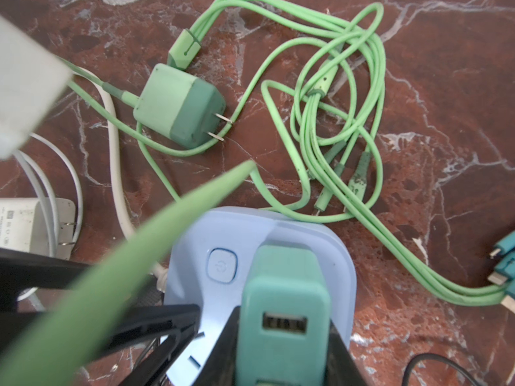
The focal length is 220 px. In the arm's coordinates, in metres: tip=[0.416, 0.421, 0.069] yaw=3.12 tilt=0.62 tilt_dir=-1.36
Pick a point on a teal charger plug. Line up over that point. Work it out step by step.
Teal charger plug: pixel (285, 308)
Going straight down, the gripper lands at: (273, 317)
Offset right in the image ≈ 0.009 m
Offset up in the image ≈ 0.013 m
Image right, in the arm's axes = (cos(yaw), sin(yaw)) = (cos(3.12), sin(3.12)) = (-1.000, 0.022)
Image up, in the arm's axes = (-sin(yaw), cos(yaw)) = (-0.022, -1.000)
Move = offset right × image right + offset up × image up = 0.009 × (-1.000, 0.022) + 0.013 × (-0.022, -1.000) = (-0.009, -0.013) m
Target = tip + move = (0.416, 0.421) + (-0.009, -0.013) = (0.407, 0.408) m
Length of the move = √((-0.009)² + (-0.013)²) = 0.016 m
Lined up already (within 0.02 m)? 0.016 < 0.02, so yes
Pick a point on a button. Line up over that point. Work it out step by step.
Button: pixel (223, 261)
Going straight down, the gripper lands at: (273, 317)
Offset right in the image ≈ -0.027 m
Offset up in the image ≈ 0.018 m
Image right, in the arm's axes = (cos(yaw), sin(yaw)) = (cos(3.12), sin(3.12)) = (-1.000, 0.022)
Image up, in the arm's axes = (-sin(yaw), cos(yaw)) = (-0.022, -1.000)
Move = offset right × image right + offset up × image up = -0.027 × (-1.000, 0.022) + 0.018 × (-0.022, -1.000) = (0.027, -0.019) m
Target = tip + move = (0.416, 0.421) + (0.027, -0.019) = (0.443, 0.402) m
Length of the move = √(0.027² + (-0.019)²) = 0.033 m
Lined up already (within 0.02 m)? 0.033 ≥ 0.02, so no
